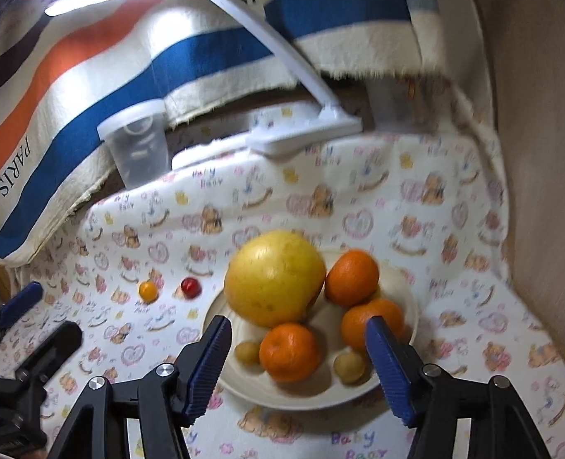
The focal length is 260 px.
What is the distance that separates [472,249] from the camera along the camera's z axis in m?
0.257

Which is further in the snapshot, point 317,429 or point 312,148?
point 312,148

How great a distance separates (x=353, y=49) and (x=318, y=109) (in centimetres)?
15.4

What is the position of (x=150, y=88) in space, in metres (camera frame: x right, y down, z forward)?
(-0.199, -0.215, 0.301)

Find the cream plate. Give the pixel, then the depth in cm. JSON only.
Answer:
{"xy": [411, 305], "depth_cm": 19.0}

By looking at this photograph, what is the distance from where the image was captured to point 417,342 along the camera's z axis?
19.1 cm

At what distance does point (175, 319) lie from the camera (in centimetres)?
27.1

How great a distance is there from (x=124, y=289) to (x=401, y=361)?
0.402 metres

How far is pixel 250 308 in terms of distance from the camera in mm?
187

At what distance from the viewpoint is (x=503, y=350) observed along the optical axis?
144 mm

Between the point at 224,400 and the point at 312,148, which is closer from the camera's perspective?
the point at 224,400

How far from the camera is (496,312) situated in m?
0.184

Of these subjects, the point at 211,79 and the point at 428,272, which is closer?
the point at 428,272

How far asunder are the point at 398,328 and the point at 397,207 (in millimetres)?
154

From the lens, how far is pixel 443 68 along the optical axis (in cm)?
15.0

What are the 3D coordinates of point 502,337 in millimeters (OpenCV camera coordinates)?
(207, 97, 155)

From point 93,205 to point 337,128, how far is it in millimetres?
361

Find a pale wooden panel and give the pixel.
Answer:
(556, 181)

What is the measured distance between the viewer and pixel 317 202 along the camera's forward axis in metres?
0.283

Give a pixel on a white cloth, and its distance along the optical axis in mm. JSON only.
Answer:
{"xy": [444, 305], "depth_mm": 234}
